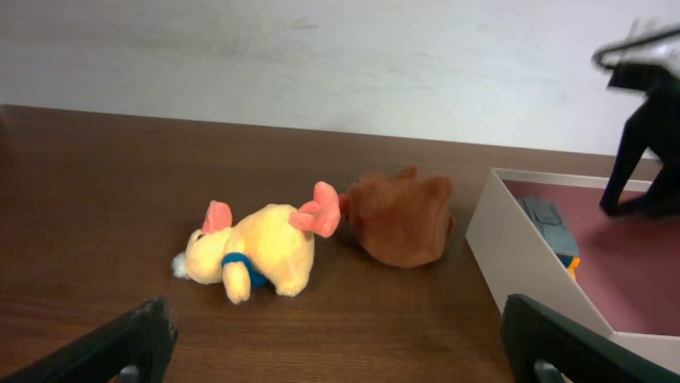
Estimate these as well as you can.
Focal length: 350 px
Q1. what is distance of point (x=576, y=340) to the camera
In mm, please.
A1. Approximately 68 mm.

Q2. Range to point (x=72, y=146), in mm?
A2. Approximately 499 mm.

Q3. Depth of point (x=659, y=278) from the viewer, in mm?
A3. Approximately 364 mm.

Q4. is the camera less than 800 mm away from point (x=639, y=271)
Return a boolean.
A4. True

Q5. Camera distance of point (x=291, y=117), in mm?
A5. Approximately 625 mm.

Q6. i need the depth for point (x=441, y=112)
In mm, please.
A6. Approximately 622 mm.

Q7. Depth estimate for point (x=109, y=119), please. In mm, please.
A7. Approximately 586 mm.

